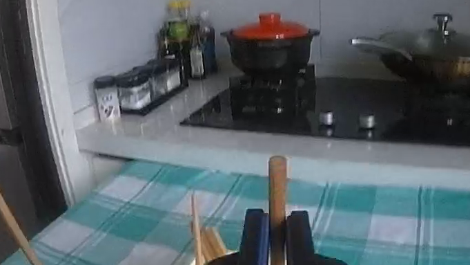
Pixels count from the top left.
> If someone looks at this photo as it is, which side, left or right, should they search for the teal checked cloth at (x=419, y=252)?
right
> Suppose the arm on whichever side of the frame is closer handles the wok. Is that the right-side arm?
yes
